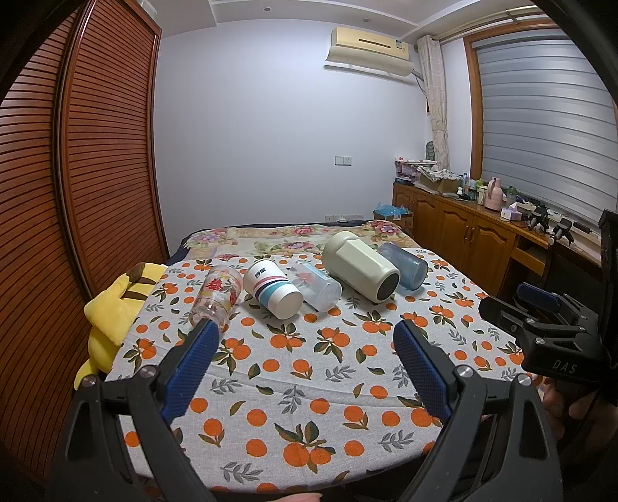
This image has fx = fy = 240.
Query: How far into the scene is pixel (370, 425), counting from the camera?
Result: 7.6 in
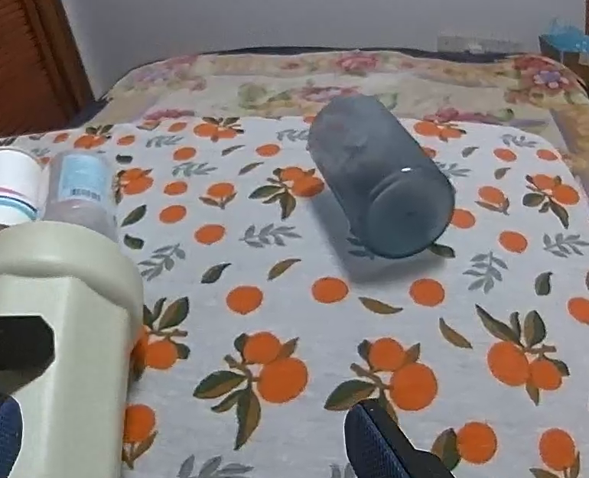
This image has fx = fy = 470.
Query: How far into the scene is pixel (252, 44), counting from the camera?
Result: 84.8 in
